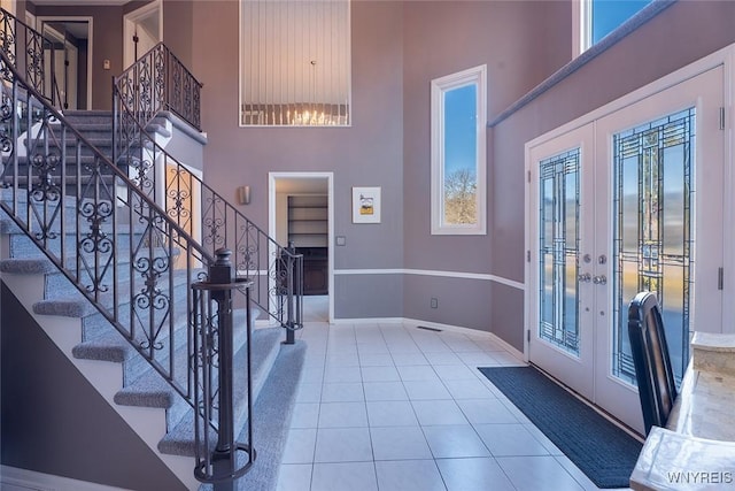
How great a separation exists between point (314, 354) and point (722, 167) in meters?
3.53

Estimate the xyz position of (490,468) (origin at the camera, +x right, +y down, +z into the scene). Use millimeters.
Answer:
(689, 1243, 2055)

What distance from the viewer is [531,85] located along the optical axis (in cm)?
443

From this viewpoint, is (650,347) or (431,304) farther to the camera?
(431,304)

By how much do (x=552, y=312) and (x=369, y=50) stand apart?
13.9 ft

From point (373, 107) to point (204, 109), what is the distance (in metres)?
2.37

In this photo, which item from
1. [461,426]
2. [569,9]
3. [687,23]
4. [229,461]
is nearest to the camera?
[229,461]

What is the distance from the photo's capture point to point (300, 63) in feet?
17.9

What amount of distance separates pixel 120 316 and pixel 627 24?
3.53m

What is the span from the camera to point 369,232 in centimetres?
529

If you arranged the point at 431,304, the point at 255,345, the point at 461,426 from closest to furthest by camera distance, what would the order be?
1. the point at 461,426
2. the point at 255,345
3. the point at 431,304

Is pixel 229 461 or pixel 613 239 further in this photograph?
pixel 613 239

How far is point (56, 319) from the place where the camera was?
6.06 feet

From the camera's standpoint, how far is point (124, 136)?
11.5 feet

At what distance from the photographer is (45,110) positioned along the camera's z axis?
1990 millimetres

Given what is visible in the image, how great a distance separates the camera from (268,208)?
5.18 m

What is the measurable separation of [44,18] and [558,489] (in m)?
8.68

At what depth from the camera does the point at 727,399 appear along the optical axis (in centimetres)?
103

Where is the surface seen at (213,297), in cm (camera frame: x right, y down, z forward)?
(-68, 23, 162)

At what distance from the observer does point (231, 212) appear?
206 inches

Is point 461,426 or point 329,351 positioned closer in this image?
point 461,426

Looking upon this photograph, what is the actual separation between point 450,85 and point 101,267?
448 centimetres

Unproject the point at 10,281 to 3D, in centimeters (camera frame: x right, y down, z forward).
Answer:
(-181, 18, 187)
